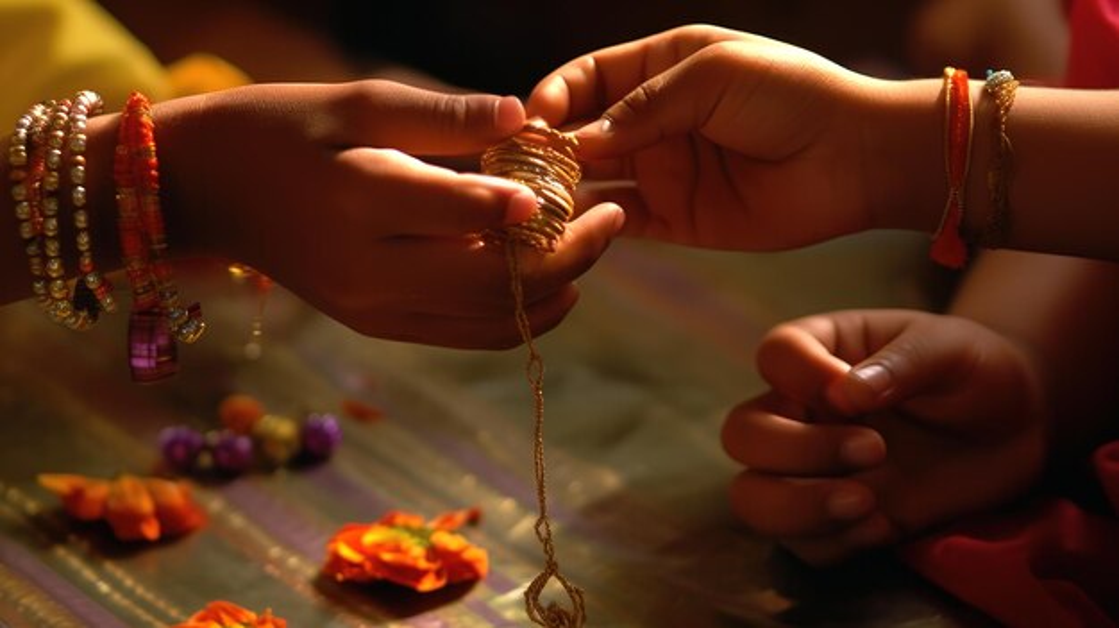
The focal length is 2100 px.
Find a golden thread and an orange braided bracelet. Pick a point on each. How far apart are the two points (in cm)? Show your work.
Golden thread: pixel (1000, 160), depth ≈ 63.1 cm
Orange braided bracelet: pixel (955, 169), depth ≈ 63.5 cm
Difference in the image plane ≈ 1.3 cm
Depth difference = 63.5 − 63.1 = 0.4 cm
Straight-line distance = √(difference in the image plane² + depth difference²) = √(1.3² + 0.4²) = 1.4 cm
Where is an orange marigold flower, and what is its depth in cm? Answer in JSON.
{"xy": [129, 503], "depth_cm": 65.8}
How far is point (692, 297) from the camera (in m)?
0.84
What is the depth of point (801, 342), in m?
0.66
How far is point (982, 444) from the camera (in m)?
0.67
